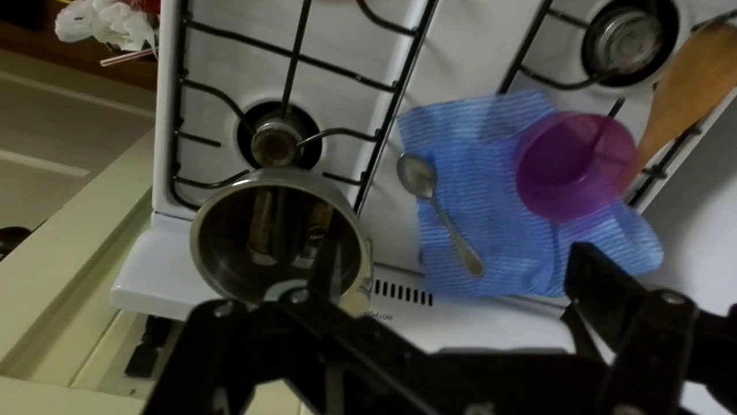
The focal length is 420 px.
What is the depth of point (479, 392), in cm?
7.5
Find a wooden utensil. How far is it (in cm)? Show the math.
Position in the image: (684, 91)
Endpoints: (660, 78), (707, 116)
Apparent size = √((707 − 660)² + (116 − 78)²) = 60 px
Physical size ≈ 6.7 cm
Depth = focal length × physical size / apparent size = 420 × 6.7 / 60 = 46.9 cm
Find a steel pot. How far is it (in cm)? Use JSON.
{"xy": [201, 236], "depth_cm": 42.0}
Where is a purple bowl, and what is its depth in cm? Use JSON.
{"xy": [576, 167], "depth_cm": 47.6}
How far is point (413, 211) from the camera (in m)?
0.529
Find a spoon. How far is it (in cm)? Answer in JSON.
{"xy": [452, 227], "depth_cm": 51.4}
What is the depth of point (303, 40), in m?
0.431
